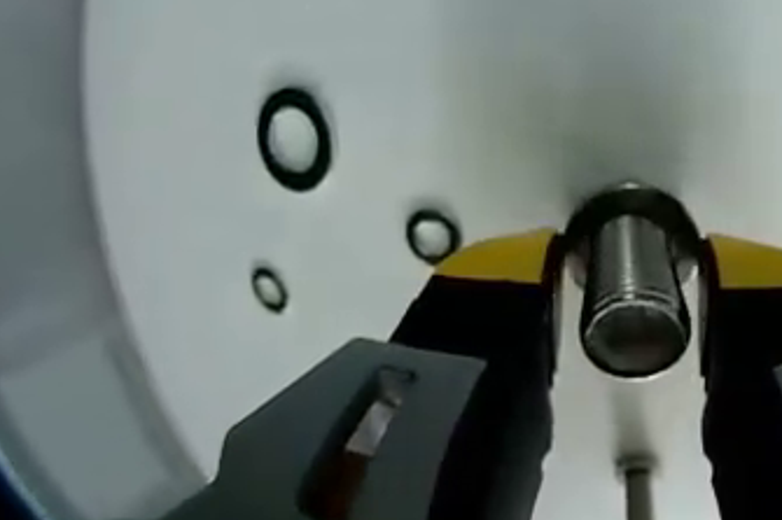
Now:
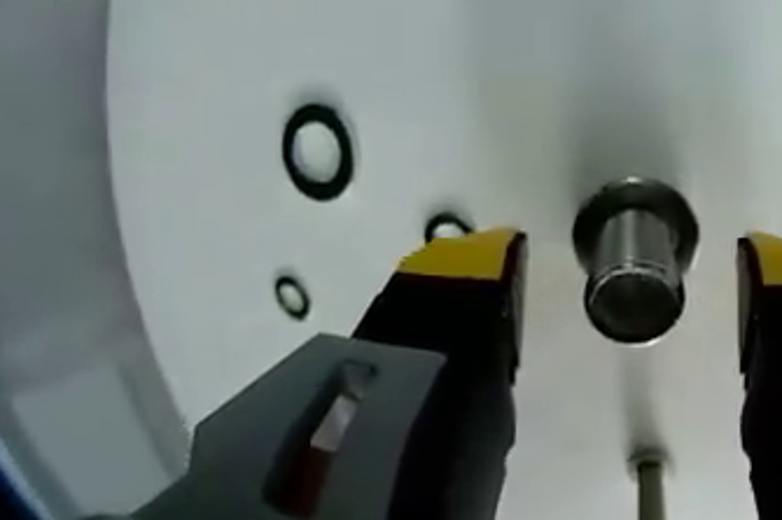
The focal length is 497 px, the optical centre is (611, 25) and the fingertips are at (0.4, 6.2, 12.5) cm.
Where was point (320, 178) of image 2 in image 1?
[296, 167]
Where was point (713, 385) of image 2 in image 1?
[691, 392]
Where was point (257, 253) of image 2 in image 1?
[235, 242]
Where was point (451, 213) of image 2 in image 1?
[434, 210]
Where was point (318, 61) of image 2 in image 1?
[296, 42]
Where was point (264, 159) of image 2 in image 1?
[241, 146]
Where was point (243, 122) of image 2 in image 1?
[221, 106]
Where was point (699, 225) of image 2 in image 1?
[698, 232]
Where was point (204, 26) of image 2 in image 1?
[184, 3]
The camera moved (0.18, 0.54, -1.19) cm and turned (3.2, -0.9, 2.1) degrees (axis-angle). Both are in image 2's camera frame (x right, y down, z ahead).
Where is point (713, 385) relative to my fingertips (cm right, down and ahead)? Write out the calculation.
Same point in image 1: (691, 392)
Lens distortion: too large to triangulate
Estimated depth ≈ 13.4 cm
Right of the camera ≈ 3.5 cm
Down from the camera ≈ 12.3 cm
Offset = (right, down, depth) − fingertips = (3.5, 12.3, 13.4) − (0.4, 6.2, 12.5) = (3.1, 6.1, 0.9) cm
Between the fingers? no
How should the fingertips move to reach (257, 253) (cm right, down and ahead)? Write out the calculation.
Same point in image 1: (235, 242)
Lens distortion: too large to triangulate
Estimated depth ≈ 14.7 cm
Right of the camera ≈ -14.3 cm
Down from the camera ≈ 9.2 cm
Offset = (right, down, depth) − fingertips = (-14.3, 9.2, 14.7) − (0.4, 6.2, 12.5) = (-14.7, 3.0, 2.2) cm
Between the fingers? no
